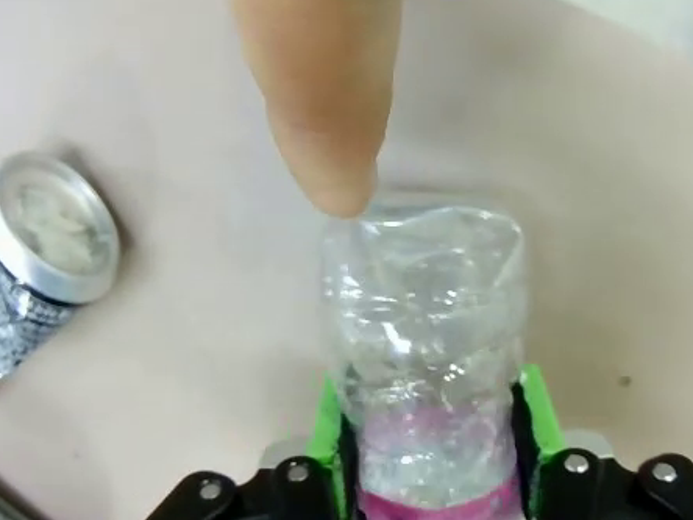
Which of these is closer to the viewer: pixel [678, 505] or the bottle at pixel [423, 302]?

pixel [678, 505]

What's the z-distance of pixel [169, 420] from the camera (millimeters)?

185 mm

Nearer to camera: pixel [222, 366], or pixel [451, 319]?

pixel [451, 319]

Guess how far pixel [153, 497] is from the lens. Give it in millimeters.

192 mm

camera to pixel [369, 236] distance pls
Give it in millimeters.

132 mm

